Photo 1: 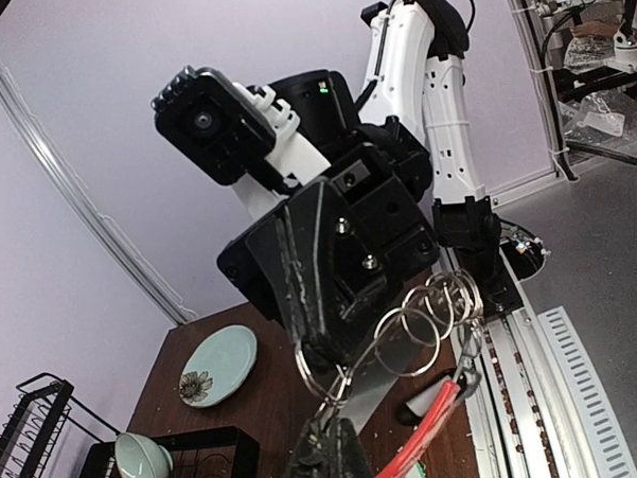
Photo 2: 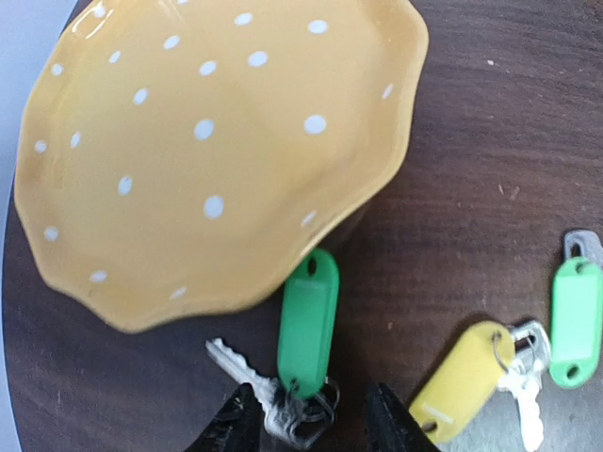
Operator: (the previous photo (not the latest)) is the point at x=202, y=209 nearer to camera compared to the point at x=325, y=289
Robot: no
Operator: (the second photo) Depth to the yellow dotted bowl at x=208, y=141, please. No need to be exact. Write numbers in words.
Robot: ten centimetres
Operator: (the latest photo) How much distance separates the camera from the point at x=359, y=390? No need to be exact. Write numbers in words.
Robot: ten centimetres
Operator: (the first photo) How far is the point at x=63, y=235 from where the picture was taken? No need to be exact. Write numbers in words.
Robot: seventy centimetres
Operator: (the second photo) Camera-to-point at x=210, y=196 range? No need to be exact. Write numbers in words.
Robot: ten centimetres
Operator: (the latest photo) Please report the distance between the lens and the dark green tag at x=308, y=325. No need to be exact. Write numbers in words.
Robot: ten centimetres
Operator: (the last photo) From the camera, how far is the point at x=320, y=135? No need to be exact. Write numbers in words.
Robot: ten centimetres
